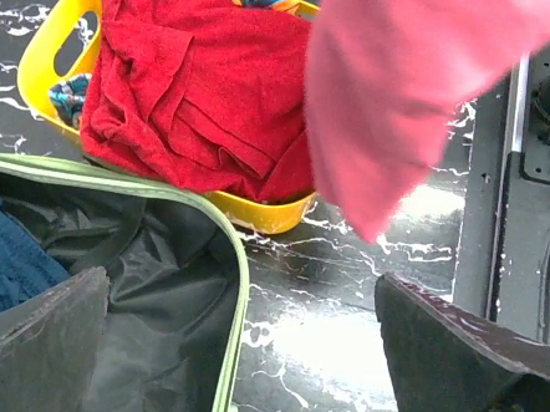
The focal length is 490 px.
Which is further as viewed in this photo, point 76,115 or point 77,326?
point 76,115

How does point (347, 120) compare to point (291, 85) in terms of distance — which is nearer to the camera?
point (347, 120)

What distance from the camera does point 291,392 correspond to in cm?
45.5

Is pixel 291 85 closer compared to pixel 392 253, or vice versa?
pixel 291 85

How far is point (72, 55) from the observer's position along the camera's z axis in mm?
586

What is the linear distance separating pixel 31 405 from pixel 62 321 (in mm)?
21

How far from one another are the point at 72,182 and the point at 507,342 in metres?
0.38

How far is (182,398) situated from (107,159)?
213 millimetres

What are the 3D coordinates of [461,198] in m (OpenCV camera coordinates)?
(0.199, -0.008, 0.533)

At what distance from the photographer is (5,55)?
0.58m

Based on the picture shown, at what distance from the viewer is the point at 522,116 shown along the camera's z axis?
0.56m

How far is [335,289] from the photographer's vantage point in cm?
49.2

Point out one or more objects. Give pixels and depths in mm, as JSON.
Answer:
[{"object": "red towel", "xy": [182, 91], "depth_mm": 419}, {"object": "tray", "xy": [50, 41], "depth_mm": 466}]

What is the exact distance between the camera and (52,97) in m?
0.42

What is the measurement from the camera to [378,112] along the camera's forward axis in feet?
0.73

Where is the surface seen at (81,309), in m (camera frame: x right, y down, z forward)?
(-0.050, 0.027, 0.122)

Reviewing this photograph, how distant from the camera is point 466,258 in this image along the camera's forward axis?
516mm

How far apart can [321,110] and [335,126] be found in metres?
0.01
